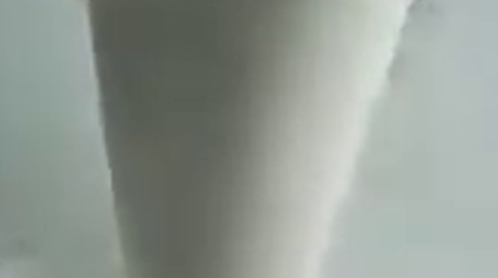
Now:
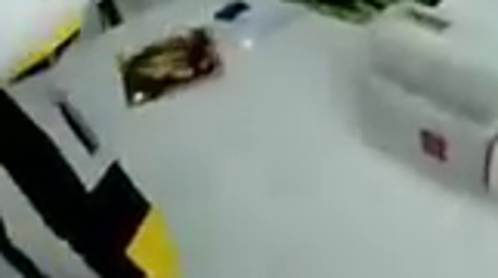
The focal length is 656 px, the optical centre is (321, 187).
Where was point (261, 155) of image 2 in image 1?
out of view
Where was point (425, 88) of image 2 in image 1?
out of view
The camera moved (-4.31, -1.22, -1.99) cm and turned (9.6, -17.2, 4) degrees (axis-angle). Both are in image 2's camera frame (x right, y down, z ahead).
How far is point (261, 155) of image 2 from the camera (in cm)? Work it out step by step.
Match in image 1: out of view, so can't triangulate
Depth ≈ 32.4 cm
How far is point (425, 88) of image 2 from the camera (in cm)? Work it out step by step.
Match in image 1: out of view, so can't triangulate
Depth ≈ 29.9 cm
